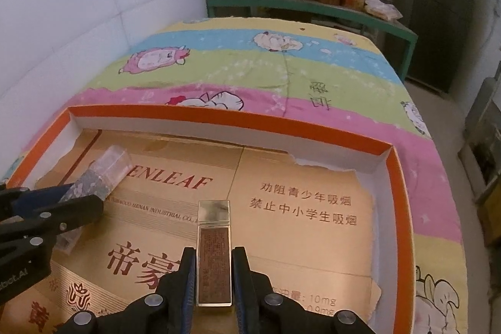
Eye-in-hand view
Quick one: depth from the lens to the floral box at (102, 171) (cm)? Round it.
15
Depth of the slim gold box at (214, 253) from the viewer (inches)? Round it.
4
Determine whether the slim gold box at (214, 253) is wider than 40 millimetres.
No.
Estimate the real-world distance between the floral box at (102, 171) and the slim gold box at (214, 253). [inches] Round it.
4
